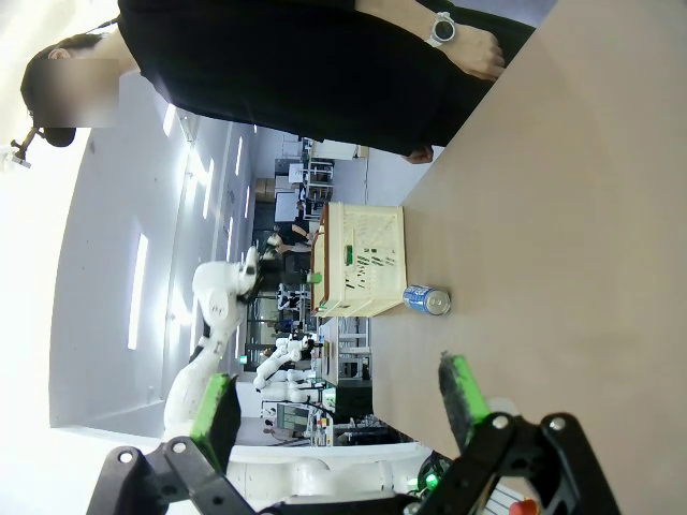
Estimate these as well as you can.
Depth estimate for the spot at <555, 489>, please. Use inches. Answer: approx. 3.1 inches
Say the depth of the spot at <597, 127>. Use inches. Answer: approx. 11.8 inches
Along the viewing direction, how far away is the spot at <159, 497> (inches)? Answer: approx. 3.4 inches
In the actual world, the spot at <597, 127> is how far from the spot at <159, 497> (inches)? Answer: approx. 16.4 inches
